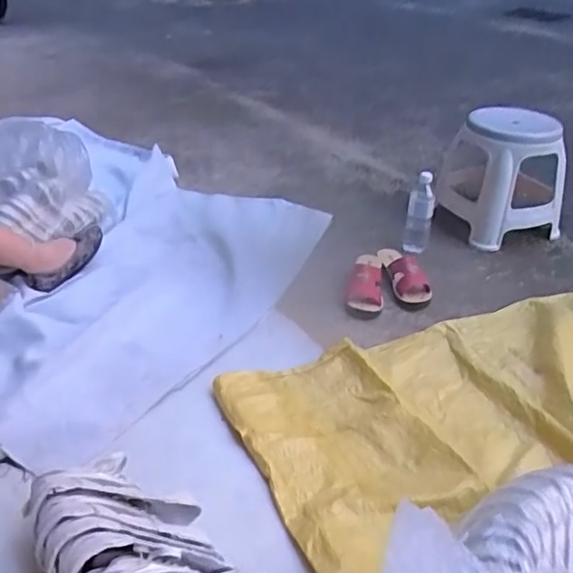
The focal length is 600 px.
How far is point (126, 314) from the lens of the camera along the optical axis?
1290mm

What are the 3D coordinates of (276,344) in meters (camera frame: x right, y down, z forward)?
(-0.020, 0.120, 1.242)

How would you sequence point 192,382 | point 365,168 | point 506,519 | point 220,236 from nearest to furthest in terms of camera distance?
point 506,519
point 192,382
point 220,236
point 365,168

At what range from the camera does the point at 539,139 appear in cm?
159.4

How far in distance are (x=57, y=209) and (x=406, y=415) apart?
3.241 feet

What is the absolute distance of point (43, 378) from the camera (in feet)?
3.689

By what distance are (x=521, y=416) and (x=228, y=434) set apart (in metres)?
0.535

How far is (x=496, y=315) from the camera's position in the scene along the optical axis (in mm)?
1362

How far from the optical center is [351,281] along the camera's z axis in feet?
4.449

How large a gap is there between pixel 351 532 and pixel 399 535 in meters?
0.219

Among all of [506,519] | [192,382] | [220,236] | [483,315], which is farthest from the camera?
[220,236]

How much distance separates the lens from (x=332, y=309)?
1307 mm

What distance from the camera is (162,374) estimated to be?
1150 mm

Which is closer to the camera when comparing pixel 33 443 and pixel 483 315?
pixel 33 443

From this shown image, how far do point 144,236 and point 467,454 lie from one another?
96.2 centimetres

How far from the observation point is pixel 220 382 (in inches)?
44.31

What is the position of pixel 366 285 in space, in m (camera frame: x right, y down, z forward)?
(0.181, -0.003, 1.348)

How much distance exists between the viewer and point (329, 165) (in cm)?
199.7

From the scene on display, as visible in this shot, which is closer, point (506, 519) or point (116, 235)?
point (506, 519)

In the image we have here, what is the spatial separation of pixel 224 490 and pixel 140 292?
57.0cm

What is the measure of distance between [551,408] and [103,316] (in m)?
0.914

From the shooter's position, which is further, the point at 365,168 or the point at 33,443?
the point at 365,168

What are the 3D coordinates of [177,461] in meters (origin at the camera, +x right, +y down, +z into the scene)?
(-0.181, 0.290, 0.991)
